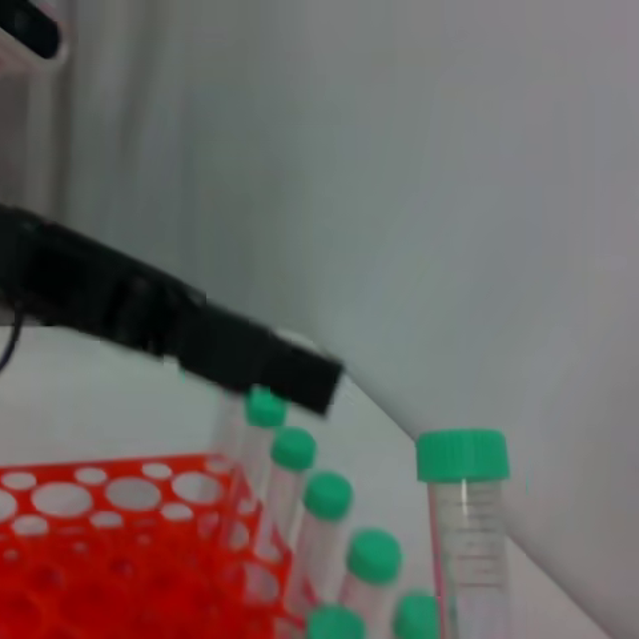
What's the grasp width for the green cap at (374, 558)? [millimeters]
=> Approx. 20 millimeters.
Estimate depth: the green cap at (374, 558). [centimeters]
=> Approx. 30.5 centimeters.
